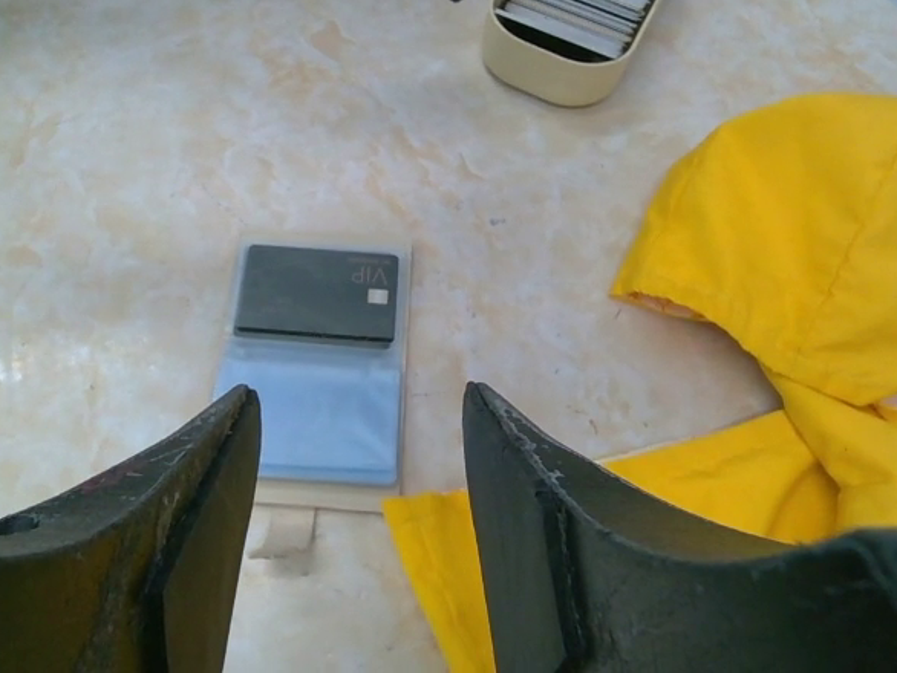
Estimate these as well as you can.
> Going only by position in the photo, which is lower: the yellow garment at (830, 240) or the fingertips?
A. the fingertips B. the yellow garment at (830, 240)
A.
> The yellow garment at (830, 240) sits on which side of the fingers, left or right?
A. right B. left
A.
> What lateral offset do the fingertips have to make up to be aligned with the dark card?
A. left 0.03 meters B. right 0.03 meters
A.
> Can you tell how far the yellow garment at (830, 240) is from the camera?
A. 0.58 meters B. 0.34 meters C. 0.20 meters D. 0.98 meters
B.
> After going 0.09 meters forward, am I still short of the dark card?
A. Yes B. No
A.
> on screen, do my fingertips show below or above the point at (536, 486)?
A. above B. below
A.
